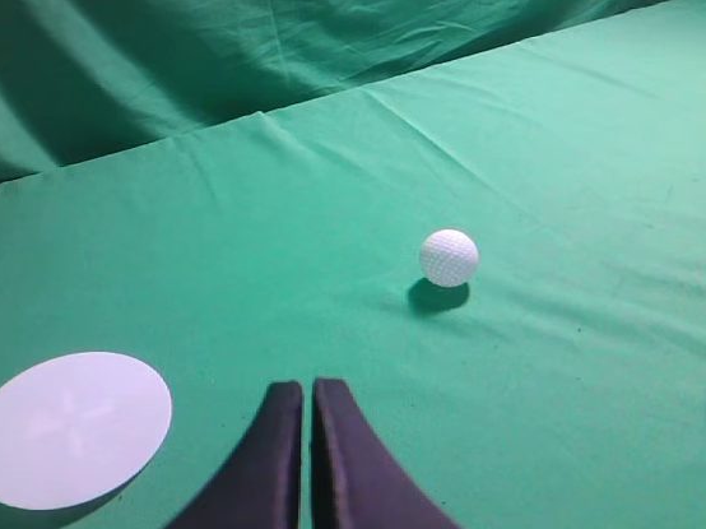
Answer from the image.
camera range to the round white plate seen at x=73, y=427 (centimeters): 38
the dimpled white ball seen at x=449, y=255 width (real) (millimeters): 39
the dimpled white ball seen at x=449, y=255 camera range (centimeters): 42
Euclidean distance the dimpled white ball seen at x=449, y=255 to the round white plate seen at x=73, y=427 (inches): 10
